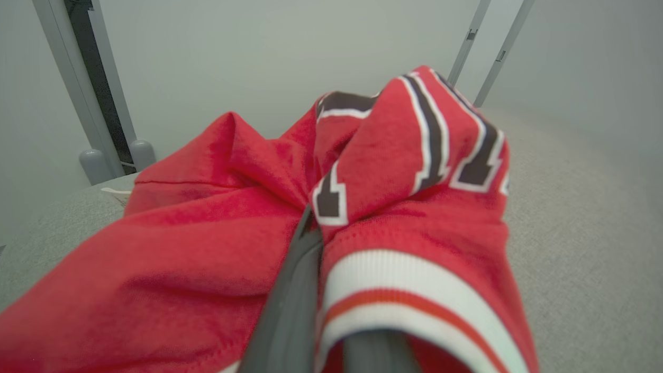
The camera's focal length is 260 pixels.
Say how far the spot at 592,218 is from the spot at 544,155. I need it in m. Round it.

0.15

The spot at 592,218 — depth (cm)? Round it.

31

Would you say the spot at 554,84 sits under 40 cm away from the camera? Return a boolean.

False

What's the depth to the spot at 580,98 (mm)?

717

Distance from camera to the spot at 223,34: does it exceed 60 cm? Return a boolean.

False

